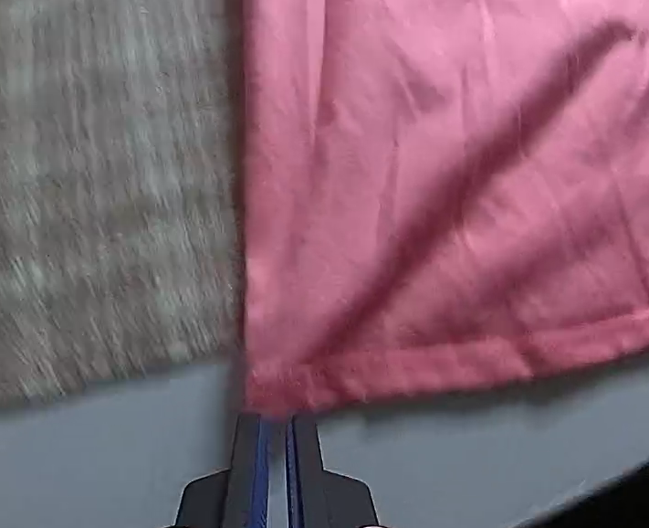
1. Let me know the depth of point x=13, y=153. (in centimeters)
About 16.1 centimetres
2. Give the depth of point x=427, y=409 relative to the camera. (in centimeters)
About 15.6 centimetres
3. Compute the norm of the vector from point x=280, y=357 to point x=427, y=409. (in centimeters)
About 4.5 centimetres
